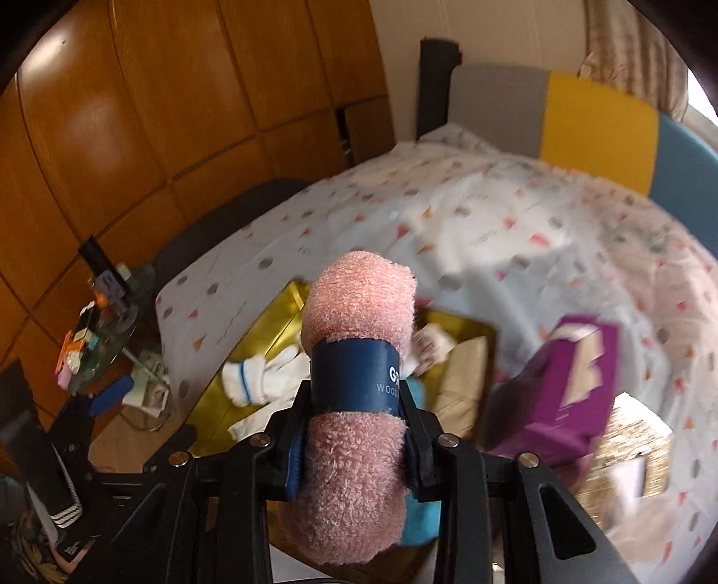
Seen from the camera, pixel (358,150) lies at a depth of 120.3 centimetres.
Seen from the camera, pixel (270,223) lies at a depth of 63.5 centimetres.
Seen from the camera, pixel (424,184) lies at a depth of 54.7 centimetres.
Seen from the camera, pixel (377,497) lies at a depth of 7.2 centimetres.
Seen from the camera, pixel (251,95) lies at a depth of 74.6 centimetres.
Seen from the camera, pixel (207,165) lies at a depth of 80.0 centimetres.
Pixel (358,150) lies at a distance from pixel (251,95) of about 61.8 centimetres.
